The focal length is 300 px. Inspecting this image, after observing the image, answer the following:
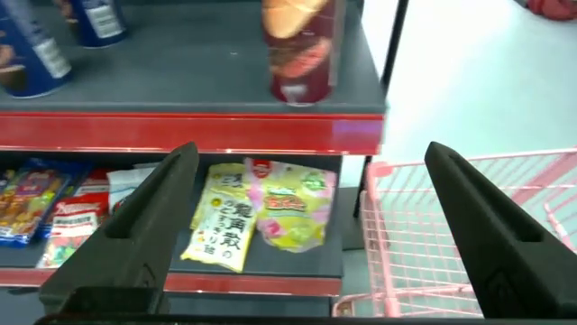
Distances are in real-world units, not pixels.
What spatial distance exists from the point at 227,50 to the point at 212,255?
0.415m

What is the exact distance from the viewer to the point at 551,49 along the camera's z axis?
2331 millimetres

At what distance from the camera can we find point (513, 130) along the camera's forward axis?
178.6cm

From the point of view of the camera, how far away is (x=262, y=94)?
29.2 centimetres

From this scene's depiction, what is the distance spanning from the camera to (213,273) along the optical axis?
604mm

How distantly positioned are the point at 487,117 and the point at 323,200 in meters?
1.841

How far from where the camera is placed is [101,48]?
1.263 ft

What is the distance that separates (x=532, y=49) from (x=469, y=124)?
114.2 centimetres

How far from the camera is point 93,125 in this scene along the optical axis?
0.297 meters

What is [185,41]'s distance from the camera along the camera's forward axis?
39.2cm

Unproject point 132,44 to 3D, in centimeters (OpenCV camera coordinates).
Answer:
(-20.5, -16.1, 39.1)

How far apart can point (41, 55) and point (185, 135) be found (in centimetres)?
16.2

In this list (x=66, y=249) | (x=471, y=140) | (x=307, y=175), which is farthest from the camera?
(x=471, y=140)

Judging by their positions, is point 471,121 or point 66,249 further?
point 471,121

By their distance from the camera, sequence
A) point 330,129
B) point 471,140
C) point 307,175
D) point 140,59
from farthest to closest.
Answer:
point 471,140 > point 307,175 > point 140,59 > point 330,129

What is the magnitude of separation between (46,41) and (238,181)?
0.480 metres

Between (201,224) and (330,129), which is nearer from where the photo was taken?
(330,129)

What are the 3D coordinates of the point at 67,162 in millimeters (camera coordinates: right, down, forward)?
(-580, -8, 781)

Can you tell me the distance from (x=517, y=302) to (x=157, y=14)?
0.555 m

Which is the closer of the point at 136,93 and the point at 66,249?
the point at 136,93

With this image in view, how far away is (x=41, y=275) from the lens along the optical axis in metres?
0.635

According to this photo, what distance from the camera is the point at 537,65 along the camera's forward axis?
218.9cm

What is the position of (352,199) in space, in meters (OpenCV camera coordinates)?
(0.288, 0.146, 1.283)
